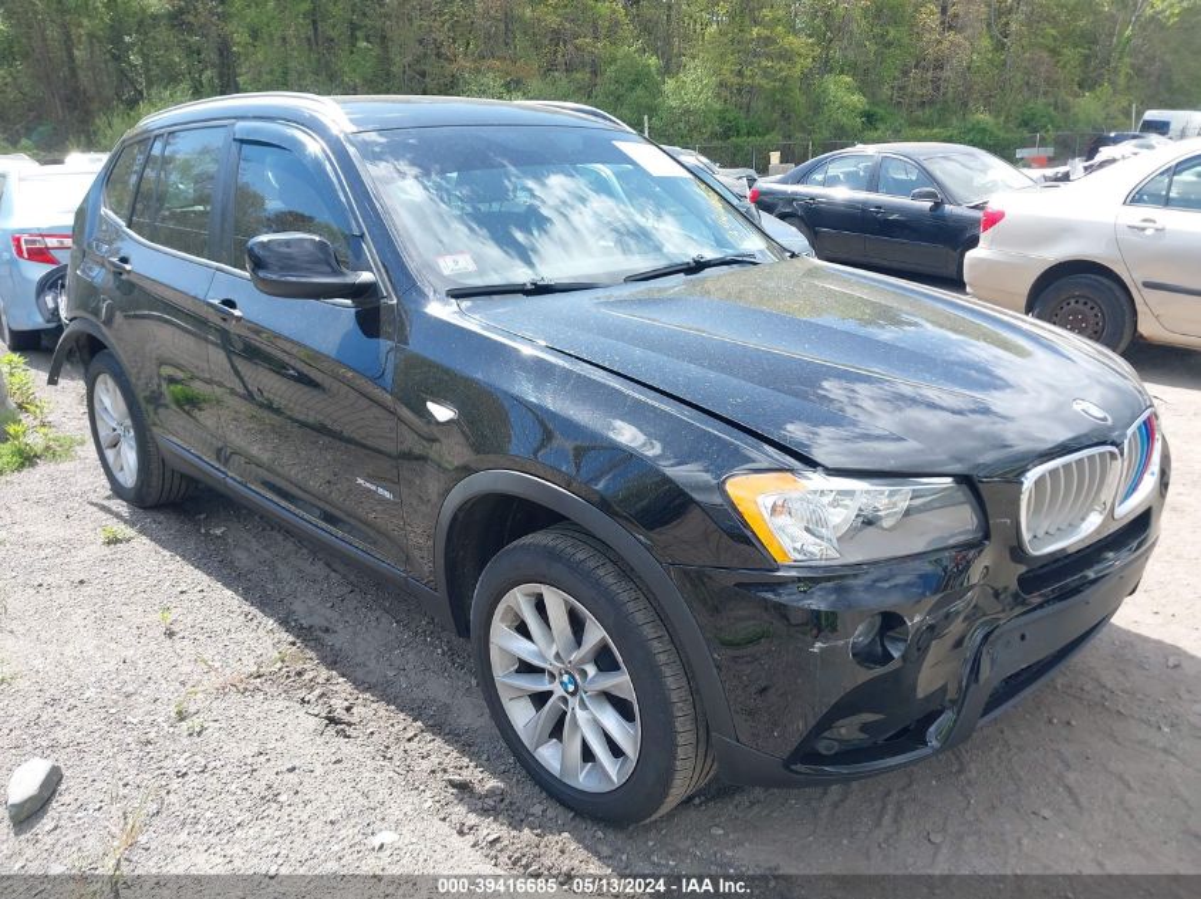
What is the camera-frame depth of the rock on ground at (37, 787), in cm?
300.8
